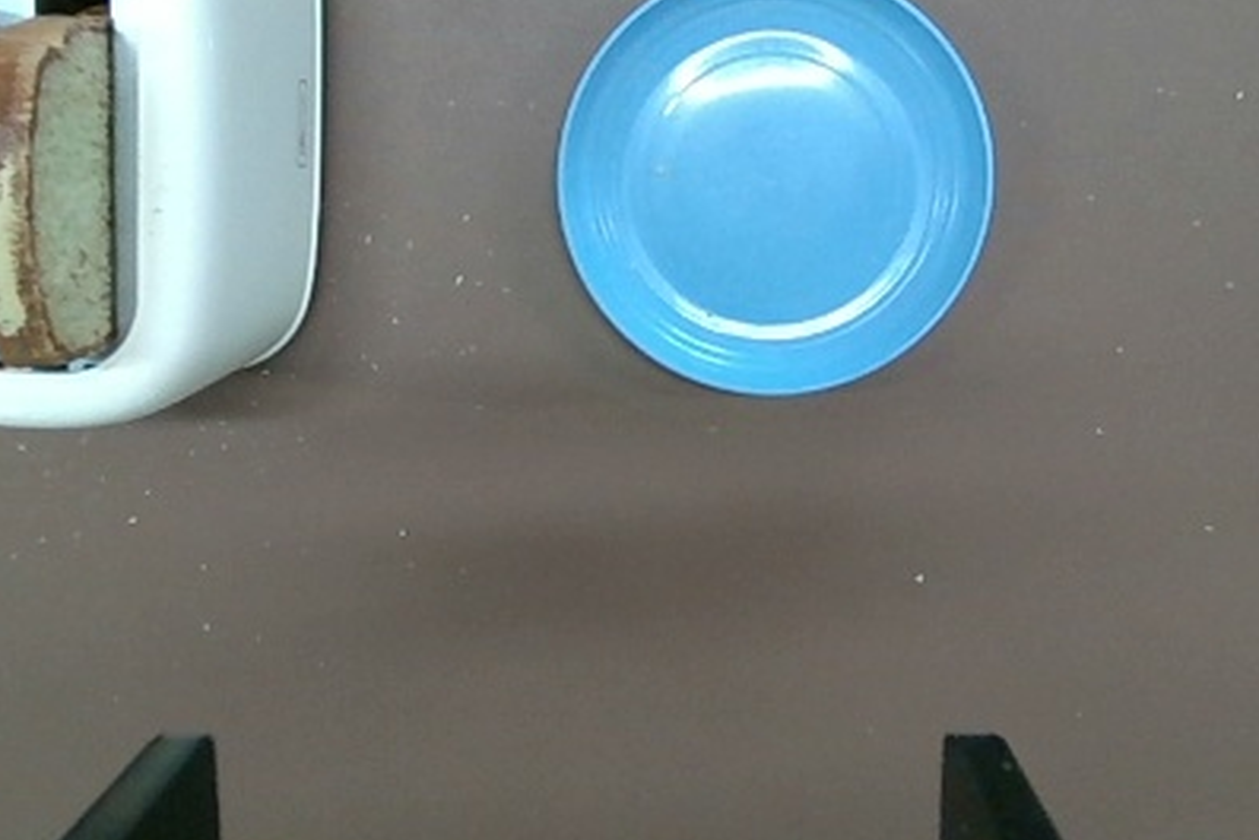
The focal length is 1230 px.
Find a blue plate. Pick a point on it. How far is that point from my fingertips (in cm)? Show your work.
Where the fingertips would meet: at (584, 760), depth ≈ 16.4 cm
Blue plate: at (772, 153), depth ≈ 57.6 cm
Ahead = object depth − fingertip depth = 57.6 − 16.4 = 41.2 cm
Right of the fingertips ≈ 6.2 cm
Down from the fingertips ≈ -12.9 cm
Straight-line distance = √(ahead² + right² + down²) = √(41.2² + 6.2² + (-12.9)²) = 43.6 cm
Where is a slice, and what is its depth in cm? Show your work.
Position in the image: (39, 77)
Opposite edges: (39, 20), (39, 366)
Apparent size = 366 − 20 = 346 px
Real size ≈ 10.4 cm
Depth = focal length × real size / apparent size = 1230 × 10.4 / 346 = 37.0 cm
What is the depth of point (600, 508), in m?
0.604
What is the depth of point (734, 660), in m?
0.617
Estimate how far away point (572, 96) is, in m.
0.577
